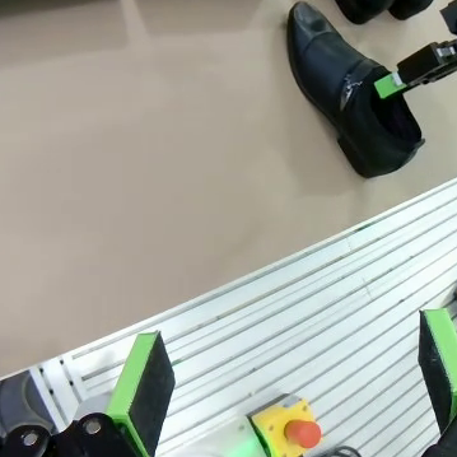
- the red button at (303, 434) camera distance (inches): 22
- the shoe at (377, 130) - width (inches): 4
